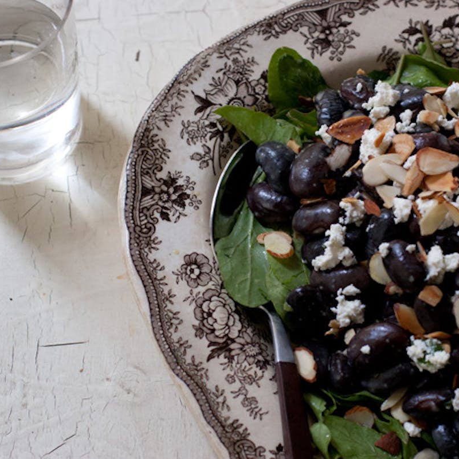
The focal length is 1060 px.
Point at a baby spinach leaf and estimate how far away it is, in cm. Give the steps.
Location: (244, 259)
Opposite edges: (244, 200), (247, 305)
Size in pixels = √((247 − 244)² + (305 − 200)²) = 105 px
Physical size ≈ 4.9 cm
Depth = focal length × physical size ÷ size in pixels = 1060 × 4.9 ÷ 105 = 49.5 cm
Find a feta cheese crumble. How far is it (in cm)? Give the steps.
Location: (334, 250)
Opposite edges: (328, 269), (342, 226)
Size in pixels = √((342 − 328)² + (269 − 226)²) = 45 px
Physical size ≈ 2.0 cm
Depth = focal length × physical size ÷ size in pixels = 1060 × 2.0 ÷ 45 = 47.1 cm
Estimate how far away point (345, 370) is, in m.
0.46
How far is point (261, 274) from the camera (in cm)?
49.6
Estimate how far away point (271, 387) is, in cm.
47.0
